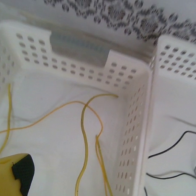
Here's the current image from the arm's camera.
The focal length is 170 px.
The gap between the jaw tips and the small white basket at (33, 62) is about 23.7 centimetres.
